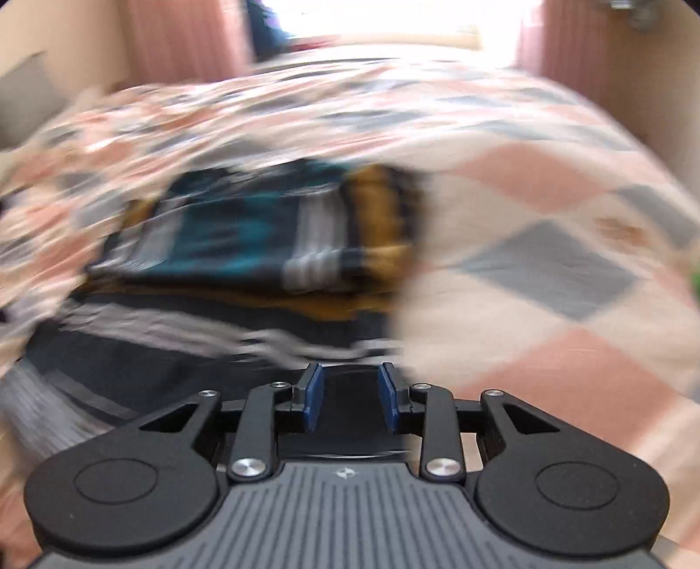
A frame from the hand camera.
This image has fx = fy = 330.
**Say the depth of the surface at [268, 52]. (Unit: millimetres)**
Close to 1668mm.

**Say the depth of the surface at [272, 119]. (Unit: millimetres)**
Close to 639mm.

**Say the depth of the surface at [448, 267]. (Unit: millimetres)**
Close to 302mm.

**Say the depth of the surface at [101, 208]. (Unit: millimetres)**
Close to 496mm.

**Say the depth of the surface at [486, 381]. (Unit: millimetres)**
Close to 217mm.

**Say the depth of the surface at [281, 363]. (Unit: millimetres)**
Close to 242mm.

